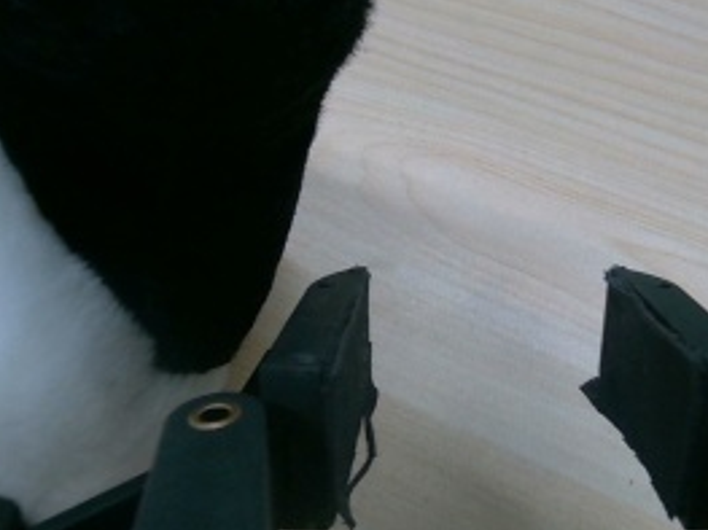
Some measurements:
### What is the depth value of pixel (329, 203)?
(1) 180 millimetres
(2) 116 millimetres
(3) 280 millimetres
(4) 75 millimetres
1

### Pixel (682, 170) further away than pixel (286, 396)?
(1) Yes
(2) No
1

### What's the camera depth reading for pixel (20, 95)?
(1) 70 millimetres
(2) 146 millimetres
1

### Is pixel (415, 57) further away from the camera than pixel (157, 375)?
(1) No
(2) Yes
2

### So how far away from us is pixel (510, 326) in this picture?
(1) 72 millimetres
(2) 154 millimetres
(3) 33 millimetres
2

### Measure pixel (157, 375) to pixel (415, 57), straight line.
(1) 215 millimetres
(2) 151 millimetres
2

